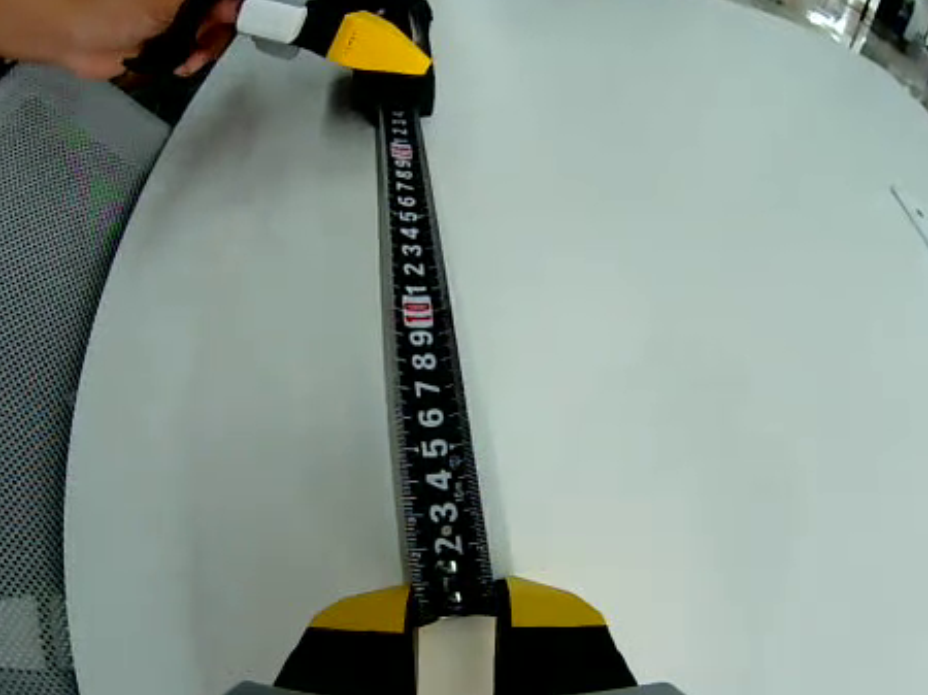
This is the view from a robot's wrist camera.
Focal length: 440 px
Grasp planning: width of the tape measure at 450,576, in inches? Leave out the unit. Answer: 0.8
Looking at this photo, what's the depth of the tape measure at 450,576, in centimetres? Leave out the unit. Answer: 10.8
